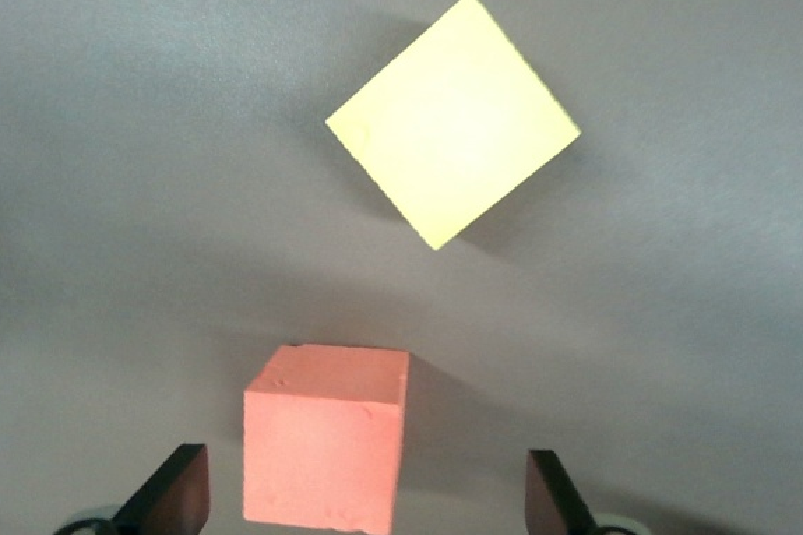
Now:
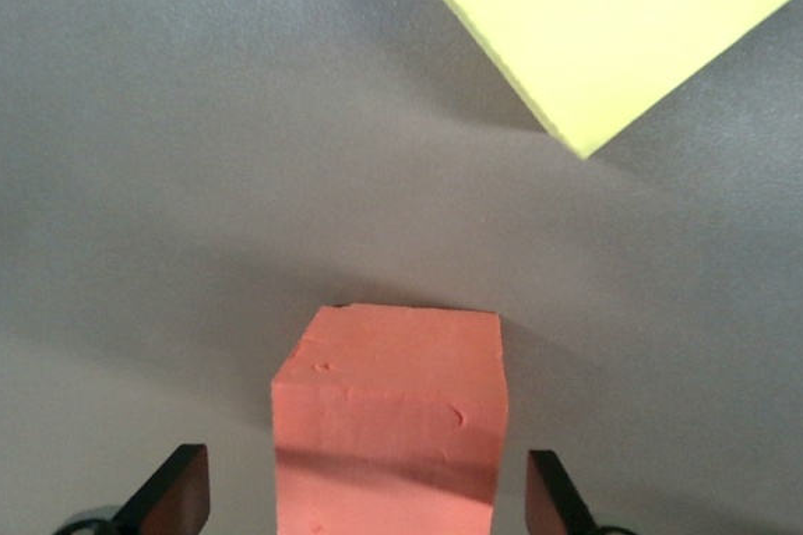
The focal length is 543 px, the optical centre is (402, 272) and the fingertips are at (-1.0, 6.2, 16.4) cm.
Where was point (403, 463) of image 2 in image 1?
[332, 449]
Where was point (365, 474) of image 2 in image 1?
[306, 457]
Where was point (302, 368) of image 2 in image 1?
[266, 383]
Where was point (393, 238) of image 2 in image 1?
[332, 297]
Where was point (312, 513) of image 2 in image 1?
[268, 488]
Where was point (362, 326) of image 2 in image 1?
[310, 358]
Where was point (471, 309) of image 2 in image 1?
[389, 348]
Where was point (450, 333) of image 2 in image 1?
[372, 363]
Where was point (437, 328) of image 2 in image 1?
[363, 360]
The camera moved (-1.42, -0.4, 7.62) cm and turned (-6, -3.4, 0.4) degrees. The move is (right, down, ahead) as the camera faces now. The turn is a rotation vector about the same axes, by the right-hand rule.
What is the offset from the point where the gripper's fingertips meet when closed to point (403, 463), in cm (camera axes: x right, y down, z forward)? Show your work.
Match in image 1: (332, 449)
Lens distortion: small
Corrected for the turn = (332, 449) rotated by (6, 3.4, -0.4) degrees = (367, 387)
Parallax in y = 387 − 463 = -76 px
Pixels from centre = 387 − 272 = 115 px
Depth = (focal length × move down − pixels from centre × move ahead) / parallax = (543 × (-0.4) − 115 × 7.62) / (-76) = (-217.2 − 876.3) / (-76) = -1093.5 / (-76) = 14.4 cm
Right of the camera = (x − centre x) × depth / focal length = (403 − 402) × 14.4 / 543 = 0.0 cm
Down from the camera = (y − centre y) × depth / focal length = (463 − 272) × 14.4 / 543 = 5.1 cm
From the fingertips = (right, down, depth) − fingertips = (0.0, 5.1, 14.4) − (-1.0, 6.2, 16.4) = (1.0, -1.1, -2.0) cm
Between the fingers? maybe
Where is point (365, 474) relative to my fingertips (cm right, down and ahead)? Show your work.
Match in image 1: (306, 457)
Lens distortion: small
Corrected for the turn = (306, 457) rotated by (6, 3.4, -0.4) degrees = (342, 395)
Parallax in y = 395 − 474 = -79 px
Pixels from centre = 395 − 272 = 123 px
Depth = (focal length × move down − pixels from centre × move ahead) / parallax = (543 × (-0.4) − 123 × 7.62) / (-79) = (-217.2 − 937.26) / (-79) = -1154.46 / (-79) = 14.6 cm
Right of the camera = (x − centre x) × depth / focal length = (365 − 402) × 14.6 / 543 = -1.0 cm
Down from the camera = (y − centre y) × depth / focal length = (474 − 272) × 14.6 / 543 = 5.4 cm
From the fingertips = (right, down, depth) − fingertips = (-1.0, 5.4, 14.6) − (-1.0, 6.2, 16.4) = (0.0, -0.8, -1.8) cm
Between the fingers? yes
